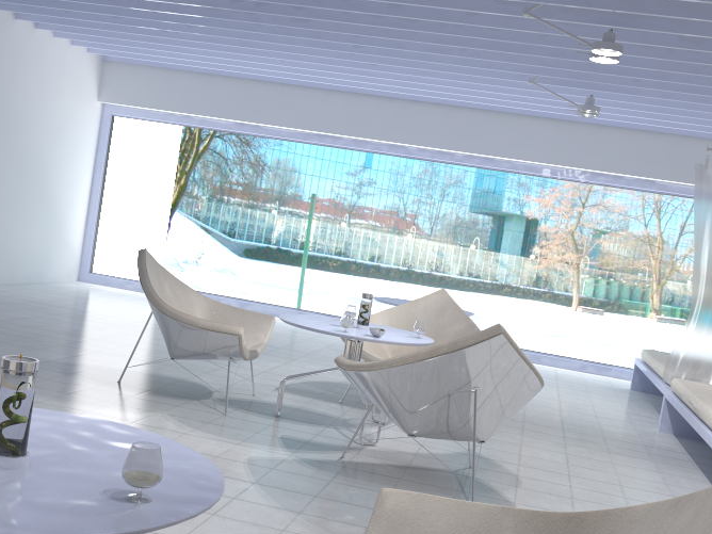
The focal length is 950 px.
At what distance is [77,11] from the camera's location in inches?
306

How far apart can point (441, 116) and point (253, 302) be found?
9.22ft

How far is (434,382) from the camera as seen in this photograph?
12.6ft

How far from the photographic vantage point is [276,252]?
1184cm

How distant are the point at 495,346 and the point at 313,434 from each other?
132 centimetres

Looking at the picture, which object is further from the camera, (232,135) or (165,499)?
(232,135)

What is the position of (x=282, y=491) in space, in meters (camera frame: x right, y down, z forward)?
(-0.28, 0.86, 3.61)

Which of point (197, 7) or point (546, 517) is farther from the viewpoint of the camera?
point (197, 7)

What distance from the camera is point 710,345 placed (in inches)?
257

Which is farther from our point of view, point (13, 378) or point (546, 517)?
point (546, 517)

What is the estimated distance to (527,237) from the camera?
11251 mm

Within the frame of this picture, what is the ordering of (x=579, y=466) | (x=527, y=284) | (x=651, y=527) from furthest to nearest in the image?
(x=527, y=284), (x=579, y=466), (x=651, y=527)

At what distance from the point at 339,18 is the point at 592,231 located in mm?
5499

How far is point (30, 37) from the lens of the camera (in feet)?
29.3

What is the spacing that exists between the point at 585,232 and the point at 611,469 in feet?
21.1

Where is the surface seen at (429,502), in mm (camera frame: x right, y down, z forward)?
(163, 525, 2095)

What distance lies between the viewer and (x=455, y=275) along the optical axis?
37.4ft

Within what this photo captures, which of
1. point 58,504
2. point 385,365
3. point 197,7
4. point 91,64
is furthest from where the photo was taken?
point 91,64

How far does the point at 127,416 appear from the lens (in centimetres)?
445

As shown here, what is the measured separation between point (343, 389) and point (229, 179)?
627 centimetres

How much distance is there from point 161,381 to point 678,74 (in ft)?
13.9

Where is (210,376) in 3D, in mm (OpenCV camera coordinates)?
(-906, 684, 5860)

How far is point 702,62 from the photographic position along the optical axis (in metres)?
6.15
